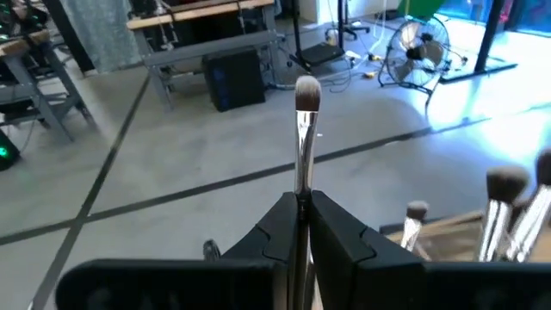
estimated depth of the makeup brush seen at (505, 176): 171 millimetres
sideways alignment to the makeup brush seen at (505, 176): 131 millimetres to the right
